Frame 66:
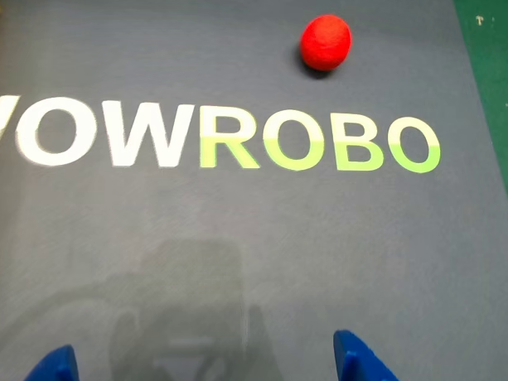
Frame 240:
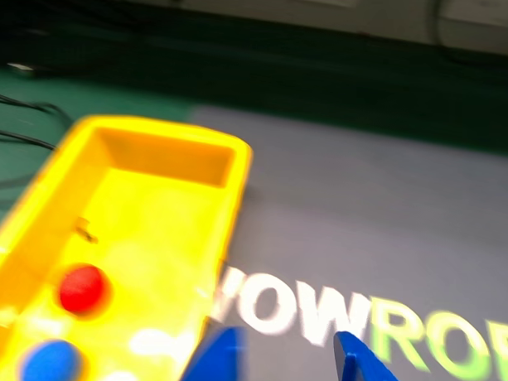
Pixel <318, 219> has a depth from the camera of 27 cm.
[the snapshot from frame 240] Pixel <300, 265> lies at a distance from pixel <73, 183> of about 20 cm.
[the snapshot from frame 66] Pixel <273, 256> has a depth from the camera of 17 cm.
